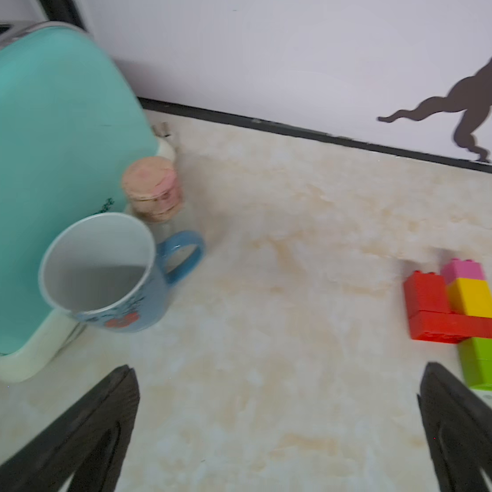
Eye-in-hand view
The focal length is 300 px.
- Which direction and how far sideways to align the fingertips with the yellow brick @ x=469, y=294 (centimeters)?
= 21 to the right
- Sideways distance, fingertips to the pink brick @ x=460, y=268 (centimeters)?
= 21 to the right
- What's the range from the camera to the yellow brick @ x=469, y=294 (centimeters)?
= 31
- Determine if the end effector, advanced 10cm along its pointing direction, would still be short of the pink brick @ x=460, y=268. Return a boolean.
= true
